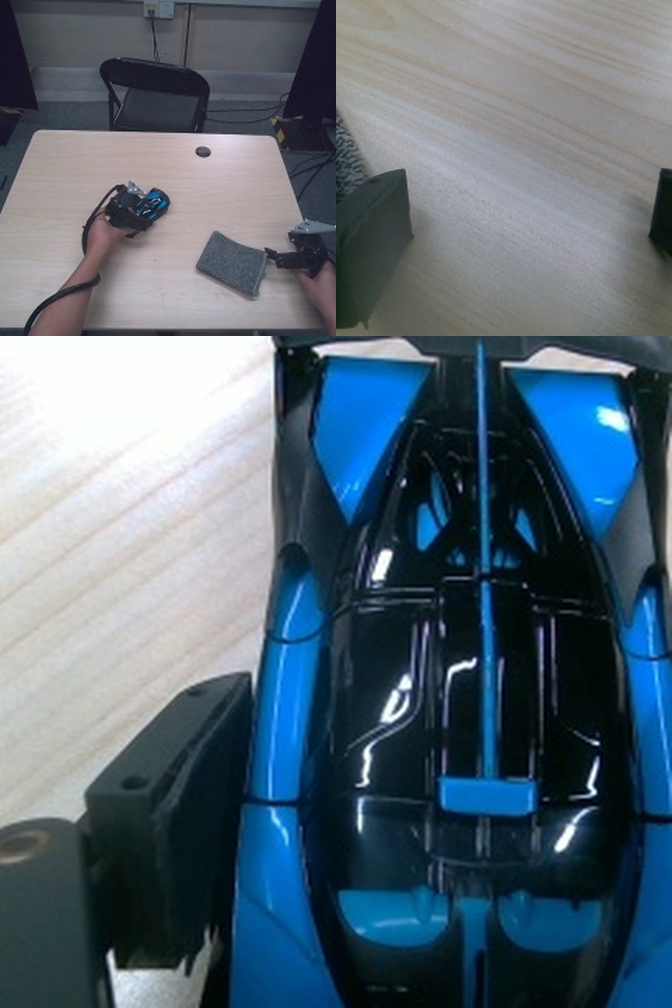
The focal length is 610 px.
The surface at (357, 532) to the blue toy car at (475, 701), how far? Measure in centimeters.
2.7 cm
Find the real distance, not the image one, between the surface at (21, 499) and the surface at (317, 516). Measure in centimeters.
8.4 cm
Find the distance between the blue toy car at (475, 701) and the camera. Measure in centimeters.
6.8 cm
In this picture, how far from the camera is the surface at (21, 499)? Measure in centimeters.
13.5 cm
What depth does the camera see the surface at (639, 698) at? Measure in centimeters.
7.4 cm
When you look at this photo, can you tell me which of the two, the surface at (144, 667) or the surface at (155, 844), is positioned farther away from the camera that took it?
The surface at (144, 667)
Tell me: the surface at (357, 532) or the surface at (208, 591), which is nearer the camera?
The surface at (357, 532)
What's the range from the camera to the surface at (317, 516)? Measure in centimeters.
8.2 cm
